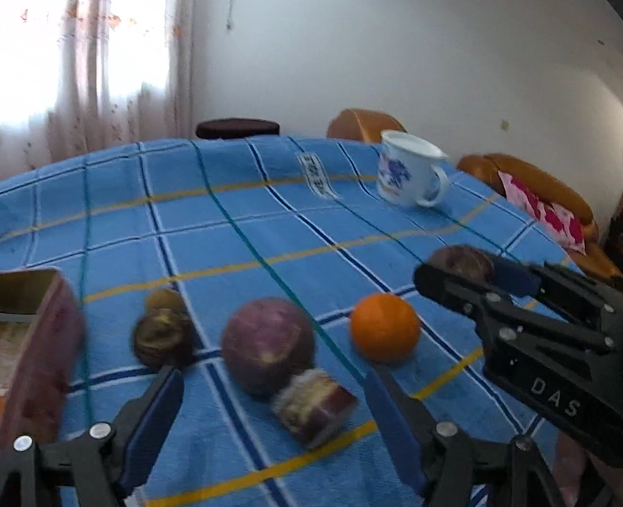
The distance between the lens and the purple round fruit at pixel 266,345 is 12.5 cm.
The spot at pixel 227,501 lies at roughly 9.1 cm from the camera.
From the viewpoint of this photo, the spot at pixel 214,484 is 9.7 cm away.
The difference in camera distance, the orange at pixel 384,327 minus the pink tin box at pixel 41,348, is 6.8 cm.
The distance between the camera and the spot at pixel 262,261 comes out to 25.0 cm.
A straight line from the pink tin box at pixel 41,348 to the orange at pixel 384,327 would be 19.4 cm long.
